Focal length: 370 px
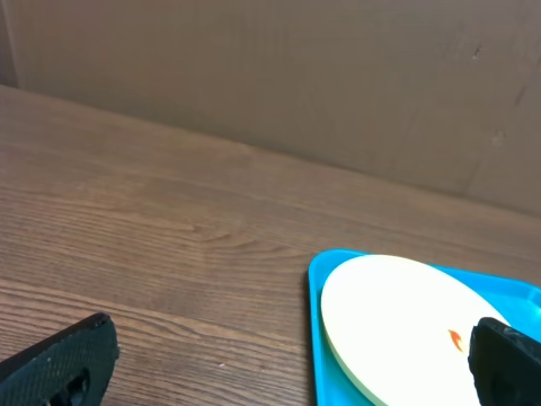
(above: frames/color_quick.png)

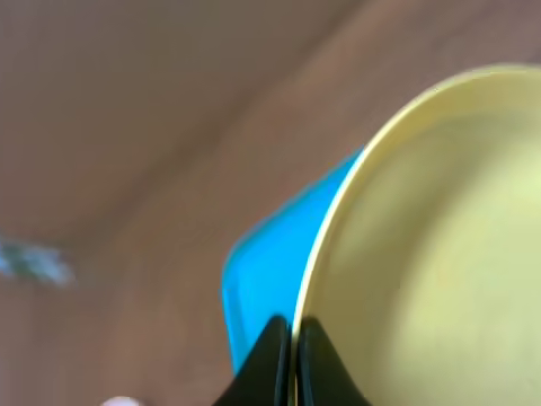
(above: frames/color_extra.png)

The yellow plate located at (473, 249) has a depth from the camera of 11.9 centimetres.
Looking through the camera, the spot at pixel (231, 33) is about 51.7 centimetres away.
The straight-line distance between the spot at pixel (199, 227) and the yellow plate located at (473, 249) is 47.2 centimetres.
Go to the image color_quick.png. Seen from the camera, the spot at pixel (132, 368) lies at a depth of 25.1 centimetres.
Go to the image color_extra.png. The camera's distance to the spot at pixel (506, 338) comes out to 12.1 centimetres.
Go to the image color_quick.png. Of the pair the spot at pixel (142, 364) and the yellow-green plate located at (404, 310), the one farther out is the yellow-green plate located at (404, 310).
